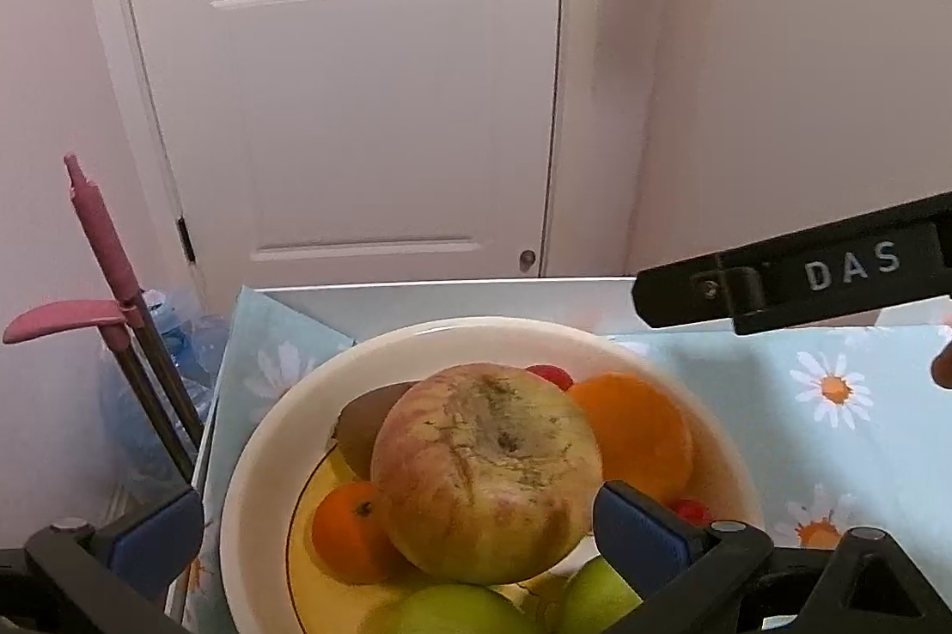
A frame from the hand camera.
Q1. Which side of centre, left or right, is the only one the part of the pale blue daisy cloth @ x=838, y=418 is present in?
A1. Right

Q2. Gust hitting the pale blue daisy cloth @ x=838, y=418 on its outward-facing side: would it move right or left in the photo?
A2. Left

